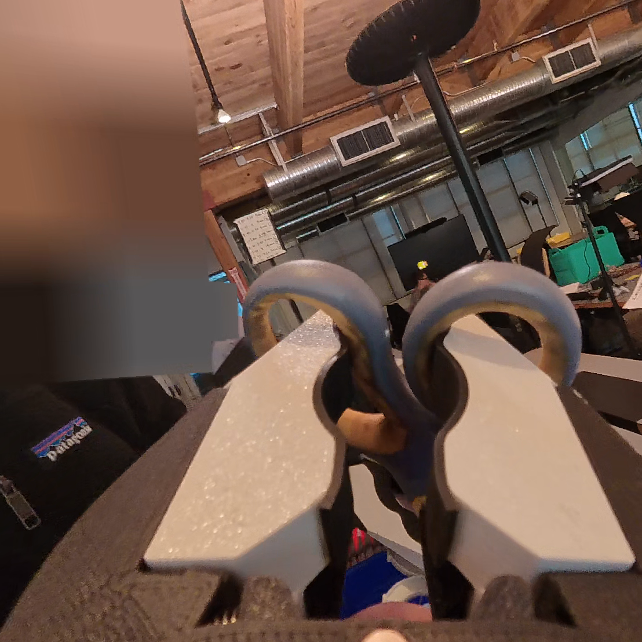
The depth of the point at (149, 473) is 0.079 m.
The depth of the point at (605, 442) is 0.074 m.
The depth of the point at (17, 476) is 0.274 m.
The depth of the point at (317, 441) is 0.081 m.
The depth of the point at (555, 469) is 0.070 m.
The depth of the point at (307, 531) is 0.068 m.
